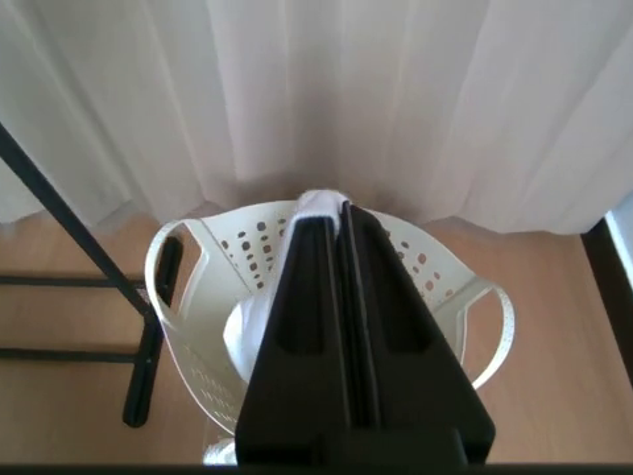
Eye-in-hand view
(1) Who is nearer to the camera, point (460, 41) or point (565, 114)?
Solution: Point (460, 41).
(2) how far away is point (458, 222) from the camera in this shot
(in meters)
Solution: 1.048 m.
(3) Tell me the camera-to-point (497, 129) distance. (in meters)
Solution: 0.762 m.
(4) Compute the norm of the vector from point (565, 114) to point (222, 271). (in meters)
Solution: 0.625 m.
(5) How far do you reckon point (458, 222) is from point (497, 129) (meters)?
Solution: 0.325 m.
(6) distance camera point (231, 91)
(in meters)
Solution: 0.684 m.
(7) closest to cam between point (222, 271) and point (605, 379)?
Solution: Point (222, 271).
